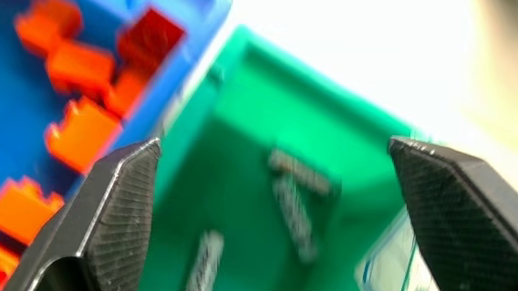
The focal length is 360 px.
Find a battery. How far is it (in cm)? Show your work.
Location: (202, 275)
Opposite edges: (188, 280), (211, 287)
Size in the image = √((211 − 188)² + (287 − 280)²) = 24 px
True size ≈ 1.3 cm
Depth = focal length × true size / size in the image = 360 × 1.3 / 24 = 19.5 cm
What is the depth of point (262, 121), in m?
0.209
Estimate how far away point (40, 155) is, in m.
0.184
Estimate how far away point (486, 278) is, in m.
0.062
